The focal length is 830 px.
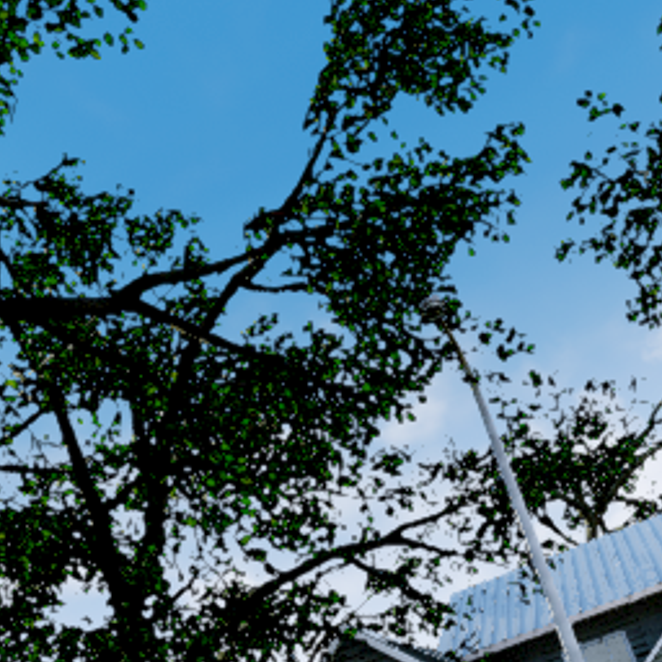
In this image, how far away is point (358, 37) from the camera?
586 inches

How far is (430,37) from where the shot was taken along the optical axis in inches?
572

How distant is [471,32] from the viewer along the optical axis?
1549cm

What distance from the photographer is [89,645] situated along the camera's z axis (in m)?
13.1

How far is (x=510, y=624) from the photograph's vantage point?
2450cm

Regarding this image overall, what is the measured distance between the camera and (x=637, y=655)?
22215mm

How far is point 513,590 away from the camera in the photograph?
27495 millimetres
